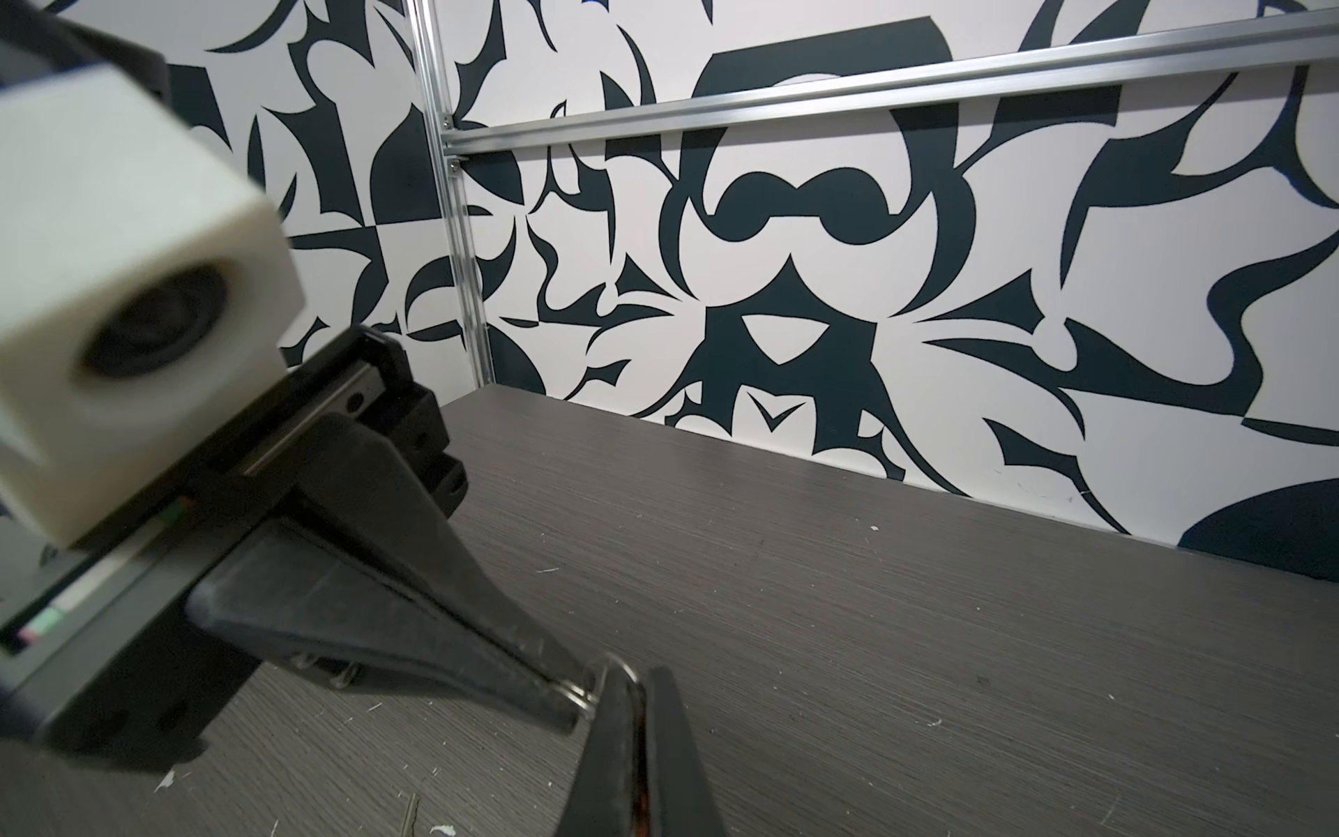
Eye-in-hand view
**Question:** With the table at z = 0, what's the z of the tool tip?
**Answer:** 24.4 centimeters

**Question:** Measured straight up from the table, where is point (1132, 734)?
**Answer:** 0.0 centimeters

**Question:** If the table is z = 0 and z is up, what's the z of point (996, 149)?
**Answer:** 34.4 centimeters

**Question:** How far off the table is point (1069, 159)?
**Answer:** 33.3 centimeters

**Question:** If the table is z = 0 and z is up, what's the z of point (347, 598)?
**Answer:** 26.2 centimeters

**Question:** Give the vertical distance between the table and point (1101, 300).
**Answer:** 21.6 centimeters

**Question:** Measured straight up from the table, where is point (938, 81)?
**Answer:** 40.0 centimeters

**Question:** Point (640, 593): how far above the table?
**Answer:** 0.0 centimeters

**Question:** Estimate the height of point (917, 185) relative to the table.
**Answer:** 31.5 centimeters

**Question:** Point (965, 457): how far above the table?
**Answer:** 3.6 centimeters

